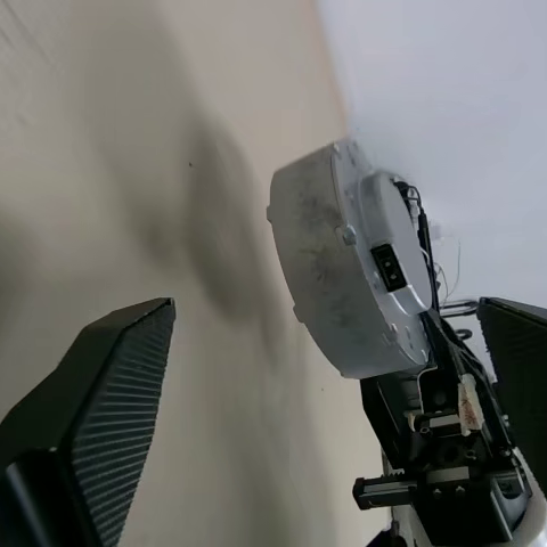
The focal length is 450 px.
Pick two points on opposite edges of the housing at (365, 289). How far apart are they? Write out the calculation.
True size ≈ 7.5 cm
Edge pixels: (325, 147), (389, 373)
Apparent size = √((389 − 325)² + (373 − 147)²) = 235 px
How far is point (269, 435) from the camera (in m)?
0.221
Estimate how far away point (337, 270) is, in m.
0.130
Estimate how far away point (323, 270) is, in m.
0.134
